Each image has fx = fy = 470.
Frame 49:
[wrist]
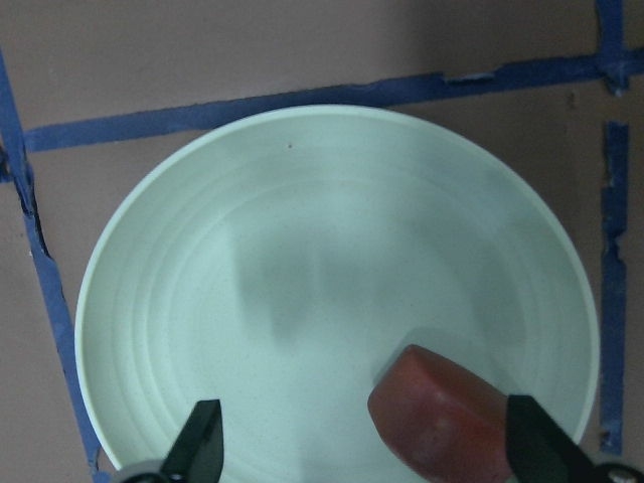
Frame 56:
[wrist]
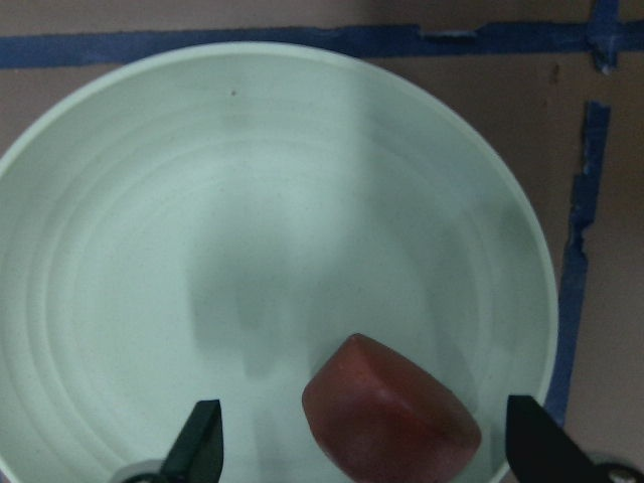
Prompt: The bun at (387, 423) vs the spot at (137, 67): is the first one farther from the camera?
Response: Yes

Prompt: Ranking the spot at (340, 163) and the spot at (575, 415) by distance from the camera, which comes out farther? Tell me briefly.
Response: Looks like the spot at (575, 415).

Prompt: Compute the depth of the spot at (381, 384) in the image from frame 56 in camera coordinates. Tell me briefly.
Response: About 6.4 inches from the camera.

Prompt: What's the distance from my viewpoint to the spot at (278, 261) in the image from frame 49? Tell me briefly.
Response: 7.6 inches or so.

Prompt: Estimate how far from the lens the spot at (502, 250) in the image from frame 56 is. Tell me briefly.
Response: 6.7 inches or so.

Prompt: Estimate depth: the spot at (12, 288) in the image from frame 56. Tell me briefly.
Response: Depth: 6.3 inches.

